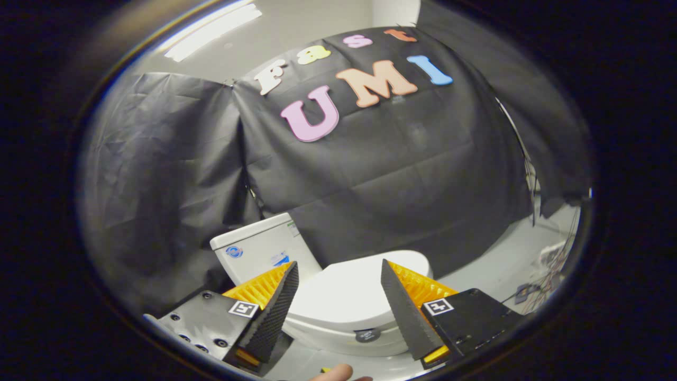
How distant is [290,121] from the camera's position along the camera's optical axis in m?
0.817

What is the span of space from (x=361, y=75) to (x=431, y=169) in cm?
63.9

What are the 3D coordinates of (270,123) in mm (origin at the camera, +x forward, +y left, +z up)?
(856, 417, 493)

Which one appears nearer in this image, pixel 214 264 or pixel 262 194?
pixel 214 264

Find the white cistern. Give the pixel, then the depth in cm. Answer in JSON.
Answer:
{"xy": [259, 251], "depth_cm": 48.7}

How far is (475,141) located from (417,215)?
503 millimetres

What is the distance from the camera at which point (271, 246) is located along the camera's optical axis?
1.749 ft

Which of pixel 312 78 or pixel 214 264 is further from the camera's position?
pixel 312 78

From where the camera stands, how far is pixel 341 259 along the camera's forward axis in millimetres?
829

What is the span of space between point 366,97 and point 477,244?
0.994 metres

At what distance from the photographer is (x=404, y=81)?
62.8 cm

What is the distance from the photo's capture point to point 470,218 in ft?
2.119

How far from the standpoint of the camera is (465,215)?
2.134ft

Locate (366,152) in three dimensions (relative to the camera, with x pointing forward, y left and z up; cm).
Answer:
(73.8, -10.7, 23.0)

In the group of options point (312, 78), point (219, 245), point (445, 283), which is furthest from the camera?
point (312, 78)

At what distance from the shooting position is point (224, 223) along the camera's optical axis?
0.649m

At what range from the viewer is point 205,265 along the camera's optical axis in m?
0.467

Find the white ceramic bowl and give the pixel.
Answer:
(344, 341)

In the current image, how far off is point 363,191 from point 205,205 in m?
0.736
